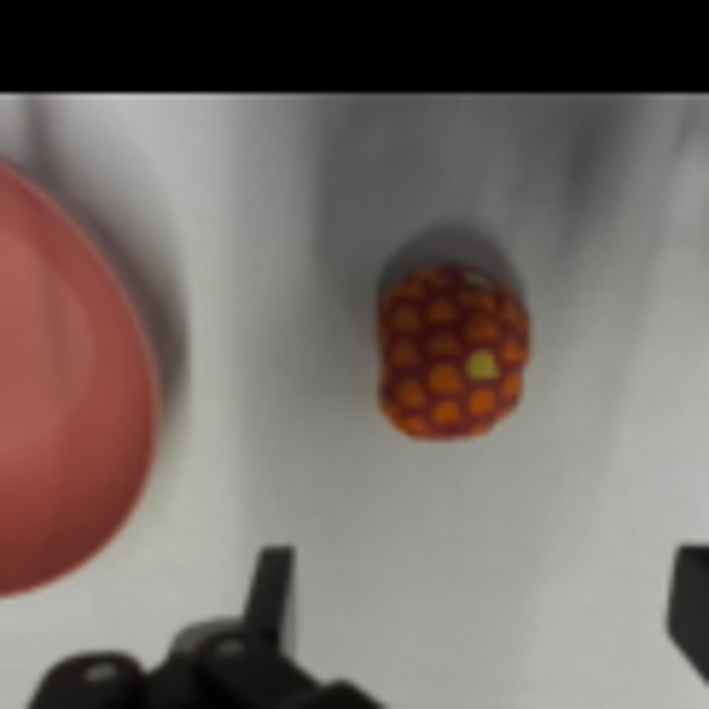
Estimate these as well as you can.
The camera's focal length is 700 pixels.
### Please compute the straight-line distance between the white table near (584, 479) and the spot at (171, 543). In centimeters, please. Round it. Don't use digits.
Nineteen centimetres.

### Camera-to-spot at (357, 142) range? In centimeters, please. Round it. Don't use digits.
Twenty-eight centimetres.

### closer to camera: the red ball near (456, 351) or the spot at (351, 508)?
The red ball near (456, 351).

